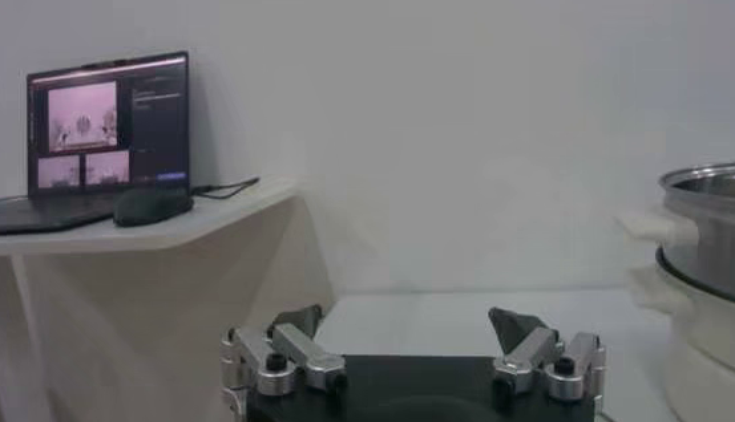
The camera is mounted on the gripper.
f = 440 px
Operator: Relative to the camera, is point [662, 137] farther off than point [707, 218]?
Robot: Yep
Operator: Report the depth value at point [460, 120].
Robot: ~71.6 cm
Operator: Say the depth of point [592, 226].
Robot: ~68.8 cm
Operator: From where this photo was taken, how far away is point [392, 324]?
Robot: ~67.2 cm
